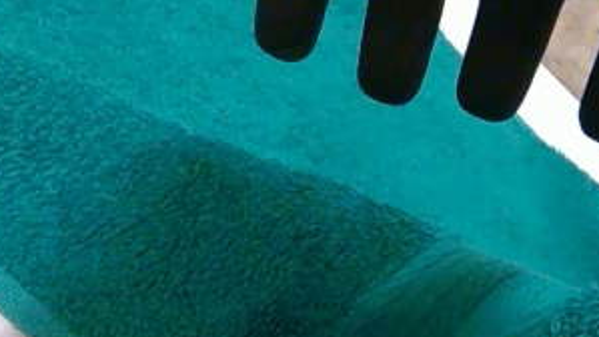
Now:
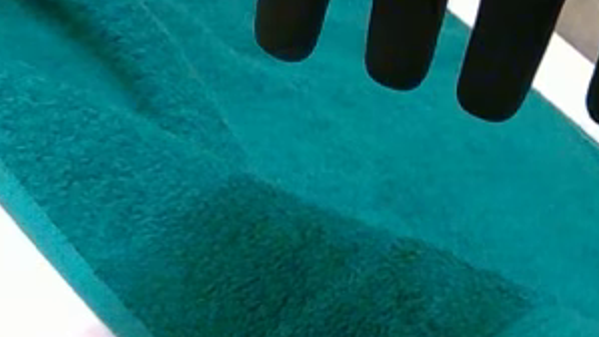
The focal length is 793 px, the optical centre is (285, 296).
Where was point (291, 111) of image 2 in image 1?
[199, 31]
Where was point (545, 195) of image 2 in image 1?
[461, 158]
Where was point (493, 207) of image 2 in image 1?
[404, 159]
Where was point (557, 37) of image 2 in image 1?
hidden
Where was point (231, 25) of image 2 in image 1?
out of view
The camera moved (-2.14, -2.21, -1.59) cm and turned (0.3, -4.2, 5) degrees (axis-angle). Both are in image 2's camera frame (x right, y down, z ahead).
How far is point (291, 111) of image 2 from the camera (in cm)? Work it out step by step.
Same point in image 1: (199, 31)
Lens distortion: small
With the camera's turn undone = (199, 31) rotated by (-0.3, 4.2, -5) degrees = (235, 43)
Parallax in y = 43 - 111 = -68 px
Pixels from centre = 43 - 296 = -253 px
Depth = (focal length × move down - pixels from centre × move ahead) / parallax = (793 × (-2.21) - (-253) × (-1.59)) / (-68) = (-1752.53 - 402.27) / (-68) = -2154.8 / (-68) = 31.7 cm
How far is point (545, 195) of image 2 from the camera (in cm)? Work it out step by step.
Same point in image 1: (461, 158)
Lens distortion: small
With the camera's turn undone = (461, 158) rotated by (-0.3, 4.2, -5) degrees = (510, 142)
Parallax in y = 142 - 195 = -53 px
Pixels from centre = 142 - 296 = -154 px
Depth = (focal length × move down - pixels from centre × move ahead) / parallax = (793 × (-2.21) - (-154) × (-1.59)) / (-53) = (-1752.53 - 244.86) / (-53) = -1997.39 / (-53) = 37.7 cm
